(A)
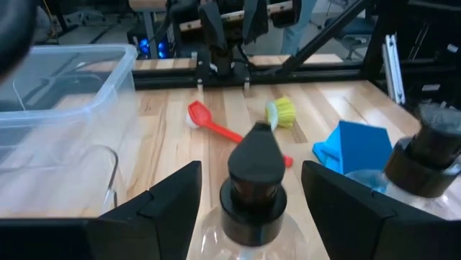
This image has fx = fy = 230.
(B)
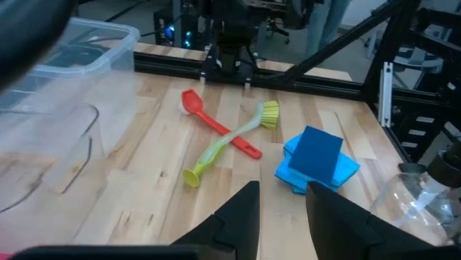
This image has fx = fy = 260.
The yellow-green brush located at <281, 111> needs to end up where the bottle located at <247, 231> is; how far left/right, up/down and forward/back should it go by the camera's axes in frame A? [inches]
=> 3.2 in to the left, 2.9 in down and 12.7 in back
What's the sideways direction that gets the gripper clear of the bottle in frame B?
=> left
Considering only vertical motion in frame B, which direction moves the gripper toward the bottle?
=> down
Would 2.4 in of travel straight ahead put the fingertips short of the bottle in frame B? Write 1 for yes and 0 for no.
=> 1
